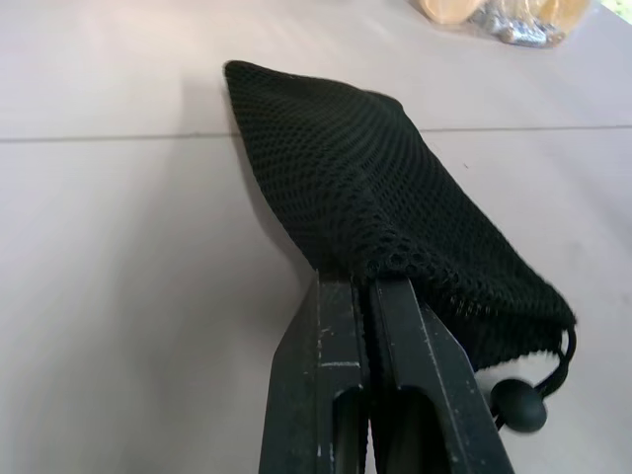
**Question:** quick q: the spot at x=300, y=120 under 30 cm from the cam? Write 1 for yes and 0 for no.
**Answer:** 1

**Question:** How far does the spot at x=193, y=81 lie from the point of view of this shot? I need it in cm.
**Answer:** 19.2 cm

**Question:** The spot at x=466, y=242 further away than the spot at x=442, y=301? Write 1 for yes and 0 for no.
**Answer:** 1

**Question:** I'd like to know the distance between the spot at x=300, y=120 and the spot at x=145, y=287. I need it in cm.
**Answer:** 8.7 cm

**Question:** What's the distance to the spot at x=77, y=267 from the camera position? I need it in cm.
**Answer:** 11.8 cm

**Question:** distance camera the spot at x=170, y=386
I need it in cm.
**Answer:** 10.4 cm

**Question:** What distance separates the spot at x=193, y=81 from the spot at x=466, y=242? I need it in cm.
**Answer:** 15.0 cm

